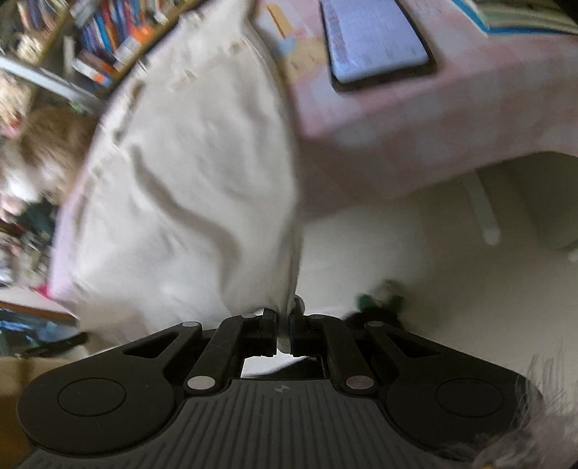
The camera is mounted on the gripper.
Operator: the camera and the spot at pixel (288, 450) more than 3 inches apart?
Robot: No
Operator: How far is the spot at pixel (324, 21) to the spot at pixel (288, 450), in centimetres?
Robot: About 29.3 centimetres
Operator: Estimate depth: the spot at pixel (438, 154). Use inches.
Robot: About 5.9 inches
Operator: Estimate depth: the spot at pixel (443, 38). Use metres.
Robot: About 0.133 metres
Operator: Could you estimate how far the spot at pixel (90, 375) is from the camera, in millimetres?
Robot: About 49 millimetres
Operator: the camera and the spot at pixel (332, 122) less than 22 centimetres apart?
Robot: Yes
